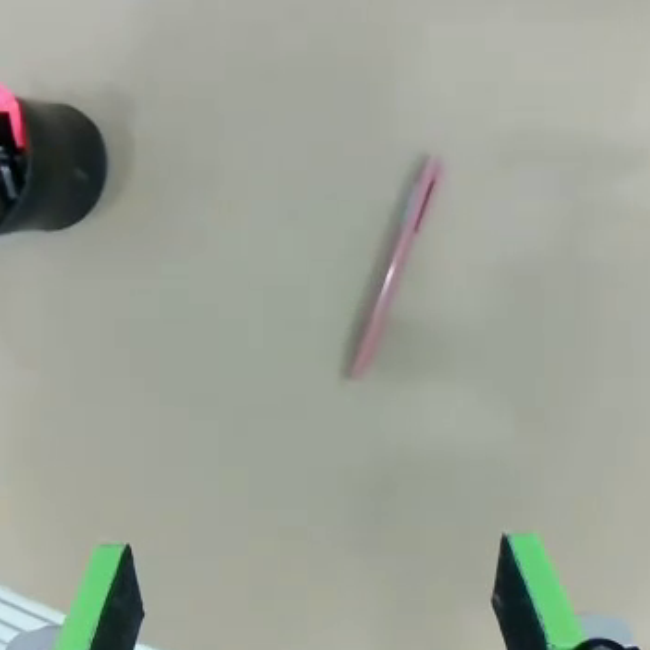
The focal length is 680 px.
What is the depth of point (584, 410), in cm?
39.8
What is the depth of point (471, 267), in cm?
38.6
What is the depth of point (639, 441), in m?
0.398
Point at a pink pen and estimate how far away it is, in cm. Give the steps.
Pixel: (432, 171)
Edge pixels: (354, 376), (435, 157)
Size in the image = sqrt((435 - 354)^2 + (376 - 157)^2) = 233 px
Physical size: about 13.8 cm
Depth = focal length * physical size / size in the image = 680 * 13.8 / 233 = 40.3 cm
